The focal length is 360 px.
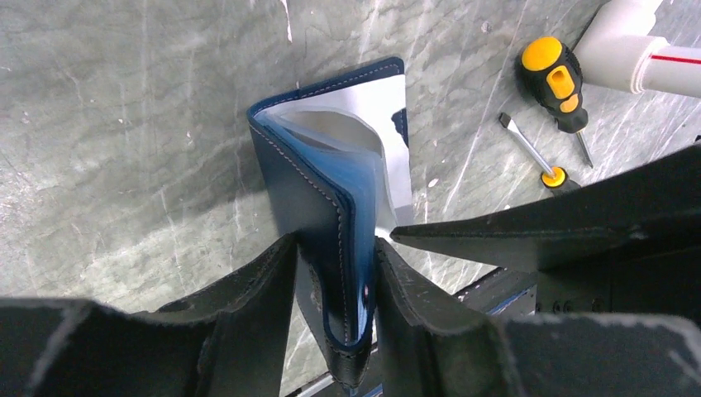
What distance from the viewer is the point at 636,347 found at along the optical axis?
0.03 meters

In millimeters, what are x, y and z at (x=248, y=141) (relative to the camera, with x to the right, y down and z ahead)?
(-44, -26, 155)

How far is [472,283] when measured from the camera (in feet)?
1.11

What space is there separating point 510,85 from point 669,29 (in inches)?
8.24

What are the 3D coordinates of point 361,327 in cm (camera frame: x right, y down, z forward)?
(0.4, 4.3, 12.2)

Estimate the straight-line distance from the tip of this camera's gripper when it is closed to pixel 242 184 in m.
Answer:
0.05

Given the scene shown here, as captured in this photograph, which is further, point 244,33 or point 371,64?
point 371,64

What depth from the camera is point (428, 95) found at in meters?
0.20

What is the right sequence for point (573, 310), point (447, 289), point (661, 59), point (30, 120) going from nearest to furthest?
point (30, 120)
point (573, 310)
point (661, 59)
point (447, 289)

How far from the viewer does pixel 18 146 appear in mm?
115

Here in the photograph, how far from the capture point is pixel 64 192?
127 mm

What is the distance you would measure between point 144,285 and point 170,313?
11.0 centimetres

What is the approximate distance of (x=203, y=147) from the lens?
5.75 inches

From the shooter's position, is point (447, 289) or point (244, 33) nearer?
point (244, 33)

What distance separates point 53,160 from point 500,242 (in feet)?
0.55

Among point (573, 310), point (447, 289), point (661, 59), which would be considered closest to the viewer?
point (573, 310)

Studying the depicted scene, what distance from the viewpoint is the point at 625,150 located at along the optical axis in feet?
1.27

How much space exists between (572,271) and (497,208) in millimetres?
144

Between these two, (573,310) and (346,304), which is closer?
(346,304)

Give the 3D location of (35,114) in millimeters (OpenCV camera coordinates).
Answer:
(-100, -28, 113)

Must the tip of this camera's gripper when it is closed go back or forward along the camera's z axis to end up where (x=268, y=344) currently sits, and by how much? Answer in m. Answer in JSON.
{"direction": "back", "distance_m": 0.055}

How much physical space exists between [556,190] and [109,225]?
1.046 feet

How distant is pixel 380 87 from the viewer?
17.4 centimetres

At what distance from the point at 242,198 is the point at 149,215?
0.04m

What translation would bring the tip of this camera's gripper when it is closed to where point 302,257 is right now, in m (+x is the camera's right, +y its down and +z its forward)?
(-0.014, 0.007, 0.002)

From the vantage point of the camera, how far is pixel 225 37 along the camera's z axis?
131mm

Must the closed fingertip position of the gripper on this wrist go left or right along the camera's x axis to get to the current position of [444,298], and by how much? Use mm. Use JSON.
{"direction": "right", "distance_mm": 28}
